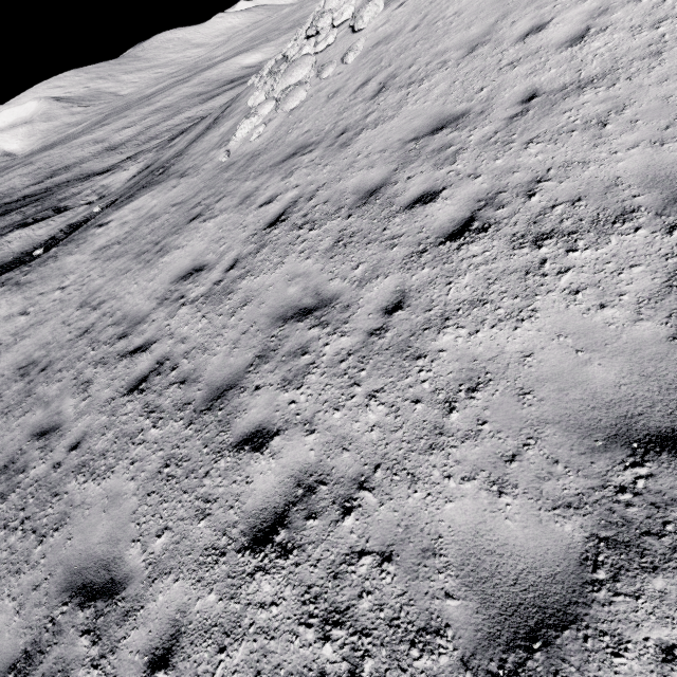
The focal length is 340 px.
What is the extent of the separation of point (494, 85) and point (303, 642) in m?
8.14

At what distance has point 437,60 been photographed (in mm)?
7352

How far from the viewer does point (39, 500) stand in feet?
17.5

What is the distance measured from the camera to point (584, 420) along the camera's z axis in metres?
2.64

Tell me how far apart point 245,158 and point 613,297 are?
11.2 m

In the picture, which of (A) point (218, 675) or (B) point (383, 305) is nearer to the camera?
(A) point (218, 675)

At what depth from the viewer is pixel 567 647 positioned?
203 centimetres

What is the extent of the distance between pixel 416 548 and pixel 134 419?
4.82 meters

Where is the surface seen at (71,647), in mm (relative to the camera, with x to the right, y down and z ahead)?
(-2814, 3260, 3566)

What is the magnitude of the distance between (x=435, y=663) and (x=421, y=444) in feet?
4.82

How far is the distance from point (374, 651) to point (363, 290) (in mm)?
3655

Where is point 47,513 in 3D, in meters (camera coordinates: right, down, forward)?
(-4.37, 2.62, 5.07)

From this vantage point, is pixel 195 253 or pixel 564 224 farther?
pixel 195 253

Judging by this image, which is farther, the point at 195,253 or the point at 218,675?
the point at 195,253

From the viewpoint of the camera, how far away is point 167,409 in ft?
17.1

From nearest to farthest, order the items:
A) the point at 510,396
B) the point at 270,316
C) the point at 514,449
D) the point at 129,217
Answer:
the point at 514,449 → the point at 510,396 → the point at 270,316 → the point at 129,217

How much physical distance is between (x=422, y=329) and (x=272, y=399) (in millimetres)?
2060

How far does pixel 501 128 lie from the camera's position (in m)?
5.18

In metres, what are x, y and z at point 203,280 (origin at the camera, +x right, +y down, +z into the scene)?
(-2.87, -1.23, 7.20)

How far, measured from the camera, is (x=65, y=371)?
7.84m

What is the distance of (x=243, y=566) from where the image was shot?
322cm

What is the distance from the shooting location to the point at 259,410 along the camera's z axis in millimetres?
4305

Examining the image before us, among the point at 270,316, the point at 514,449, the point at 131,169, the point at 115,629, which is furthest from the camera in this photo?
the point at 131,169
